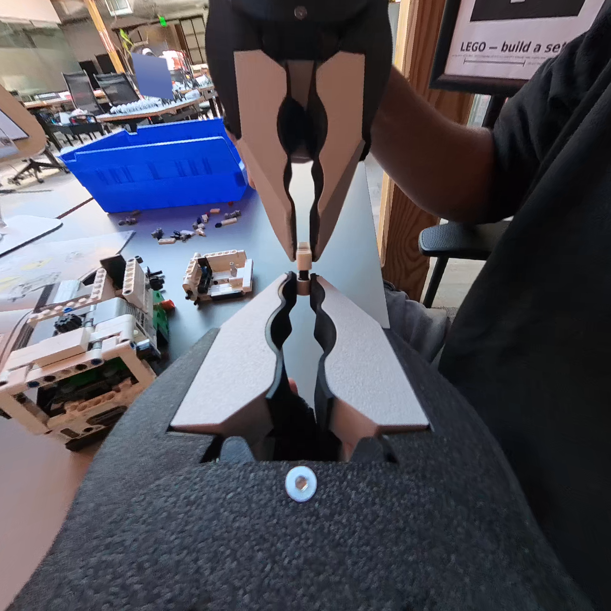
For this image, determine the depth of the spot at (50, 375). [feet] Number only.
0.5
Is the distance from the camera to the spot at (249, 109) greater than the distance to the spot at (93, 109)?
no
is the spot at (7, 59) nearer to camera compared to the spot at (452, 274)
no
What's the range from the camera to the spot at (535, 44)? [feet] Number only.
1.3
